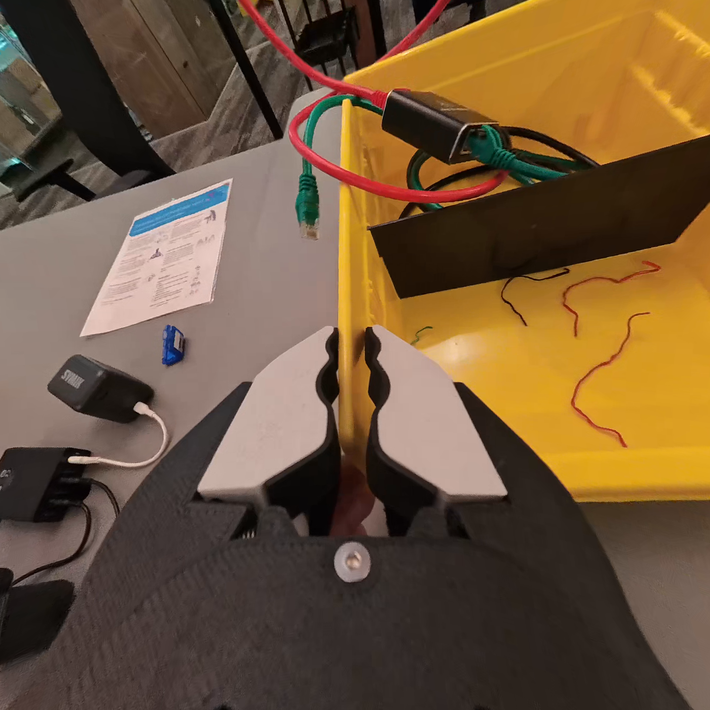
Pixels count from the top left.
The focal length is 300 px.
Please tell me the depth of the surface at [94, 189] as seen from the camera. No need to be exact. About 264cm.
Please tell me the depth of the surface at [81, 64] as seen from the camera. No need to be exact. About 78cm.
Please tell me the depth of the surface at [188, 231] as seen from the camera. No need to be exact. About 49cm.
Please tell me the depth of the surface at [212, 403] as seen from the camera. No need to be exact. About 31cm.
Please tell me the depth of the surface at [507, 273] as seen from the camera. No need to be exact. About 22cm.
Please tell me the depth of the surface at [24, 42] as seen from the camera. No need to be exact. About 88cm.
